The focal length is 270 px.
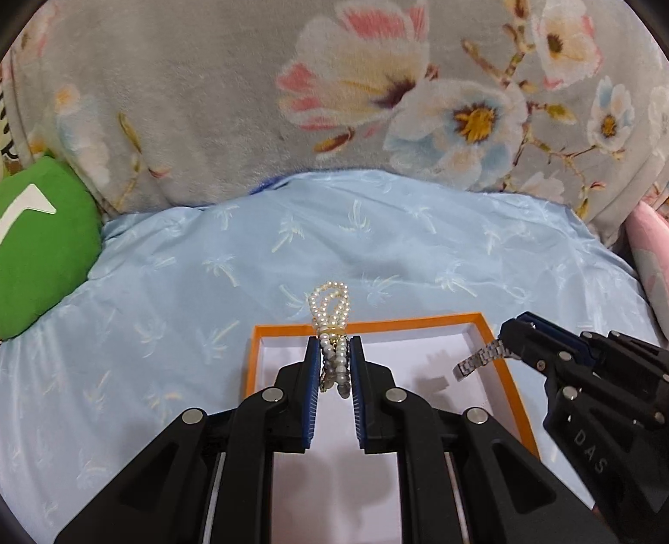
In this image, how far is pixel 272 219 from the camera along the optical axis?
1.075 ft

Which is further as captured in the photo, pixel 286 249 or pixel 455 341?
pixel 286 249

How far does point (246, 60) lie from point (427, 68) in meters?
0.211

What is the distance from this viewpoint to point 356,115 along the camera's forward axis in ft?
0.953

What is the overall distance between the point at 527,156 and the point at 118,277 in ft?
2.049

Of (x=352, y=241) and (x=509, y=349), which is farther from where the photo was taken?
(x=352, y=241)

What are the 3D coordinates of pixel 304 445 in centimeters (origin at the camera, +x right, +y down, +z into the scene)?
(-0.8, 4.7, 6.1)

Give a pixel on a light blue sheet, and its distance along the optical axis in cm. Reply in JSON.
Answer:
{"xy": [377, 254], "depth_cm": 29.5}

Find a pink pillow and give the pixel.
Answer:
(655,262)

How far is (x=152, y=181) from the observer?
0.320m

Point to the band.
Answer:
[478,362]

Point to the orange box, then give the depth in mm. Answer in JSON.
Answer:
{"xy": [282, 329], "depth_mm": 213}

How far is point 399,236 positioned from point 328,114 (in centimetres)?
17.6

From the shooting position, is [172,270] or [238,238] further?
[238,238]

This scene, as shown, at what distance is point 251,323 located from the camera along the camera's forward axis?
242 millimetres

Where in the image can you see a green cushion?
(32,245)

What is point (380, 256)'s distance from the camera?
29.4 centimetres

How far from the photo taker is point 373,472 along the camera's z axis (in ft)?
0.487

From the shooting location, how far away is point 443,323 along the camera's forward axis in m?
0.226

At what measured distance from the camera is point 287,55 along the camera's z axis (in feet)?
0.724

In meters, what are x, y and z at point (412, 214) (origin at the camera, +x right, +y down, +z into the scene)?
(0.099, -0.073, 0.320)

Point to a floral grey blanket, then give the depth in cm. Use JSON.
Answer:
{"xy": [334, 102], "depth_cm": 27.6}

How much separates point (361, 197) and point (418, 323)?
17.9cm
